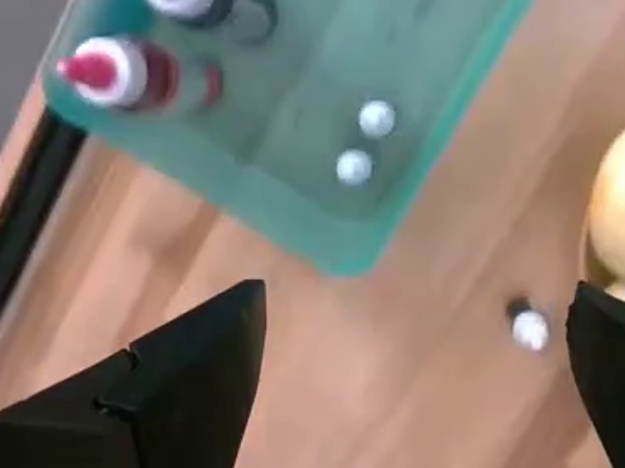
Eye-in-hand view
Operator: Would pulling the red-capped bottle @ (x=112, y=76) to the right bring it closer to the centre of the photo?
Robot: yes
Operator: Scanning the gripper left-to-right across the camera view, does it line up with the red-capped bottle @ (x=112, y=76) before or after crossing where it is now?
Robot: before
